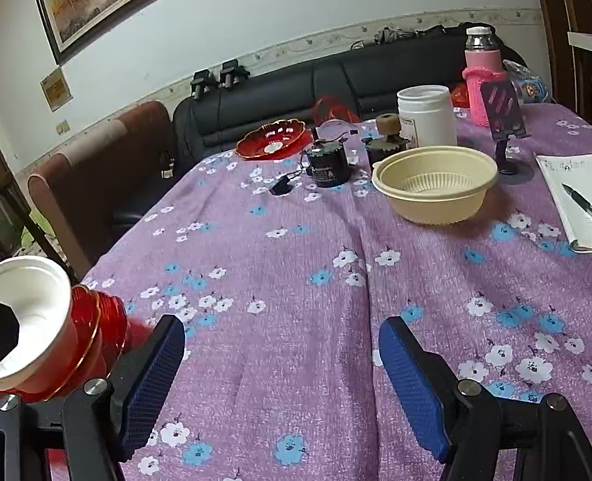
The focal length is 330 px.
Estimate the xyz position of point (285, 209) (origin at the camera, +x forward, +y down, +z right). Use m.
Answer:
(0.468, -0.045, -0.015)

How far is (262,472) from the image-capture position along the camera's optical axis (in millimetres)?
179

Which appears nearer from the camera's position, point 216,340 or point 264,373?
point 264,373

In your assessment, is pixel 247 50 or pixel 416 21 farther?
pixel 247 50

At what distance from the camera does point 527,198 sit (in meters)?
0.318

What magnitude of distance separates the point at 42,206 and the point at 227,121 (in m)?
0.988

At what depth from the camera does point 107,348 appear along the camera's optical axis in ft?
0.781

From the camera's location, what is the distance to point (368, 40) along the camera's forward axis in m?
1.427

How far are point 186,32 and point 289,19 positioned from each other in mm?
604

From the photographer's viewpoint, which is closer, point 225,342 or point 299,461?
point 299,461

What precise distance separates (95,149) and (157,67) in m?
0.753

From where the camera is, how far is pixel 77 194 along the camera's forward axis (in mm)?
1206

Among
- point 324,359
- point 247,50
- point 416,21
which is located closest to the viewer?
point 324,359

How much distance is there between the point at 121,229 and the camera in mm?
1371

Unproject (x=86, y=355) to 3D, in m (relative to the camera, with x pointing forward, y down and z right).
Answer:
(0.216, 0.096, -0.169)

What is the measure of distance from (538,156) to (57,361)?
595 millimetres

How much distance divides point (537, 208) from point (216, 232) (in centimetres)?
42.5

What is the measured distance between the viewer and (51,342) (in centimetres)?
19.6

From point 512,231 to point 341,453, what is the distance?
255mm

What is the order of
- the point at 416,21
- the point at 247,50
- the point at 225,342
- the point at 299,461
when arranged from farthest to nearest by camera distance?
the point at 247,50
the point at 416,21
the point at 225,342
the point at 299,461

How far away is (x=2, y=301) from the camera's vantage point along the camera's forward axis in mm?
240

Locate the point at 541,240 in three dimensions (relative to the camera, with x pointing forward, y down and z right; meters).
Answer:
(0.267, 0.001, 0.250)

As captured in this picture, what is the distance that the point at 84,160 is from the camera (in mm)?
1231
